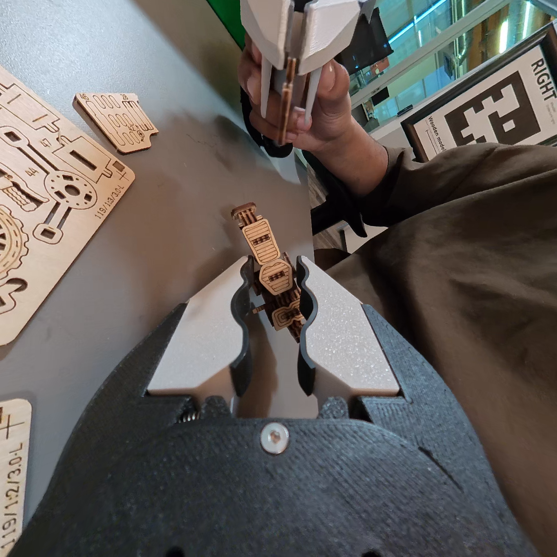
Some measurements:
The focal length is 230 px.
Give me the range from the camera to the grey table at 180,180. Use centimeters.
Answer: 14.6
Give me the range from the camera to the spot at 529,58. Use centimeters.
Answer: 52.8
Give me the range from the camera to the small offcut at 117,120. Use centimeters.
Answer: 11.9
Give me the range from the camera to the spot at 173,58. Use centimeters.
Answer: 17.5
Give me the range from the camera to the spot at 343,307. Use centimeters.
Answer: 9.2
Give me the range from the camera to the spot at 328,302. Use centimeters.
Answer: 9.5
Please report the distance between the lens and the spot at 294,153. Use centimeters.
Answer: 34.8
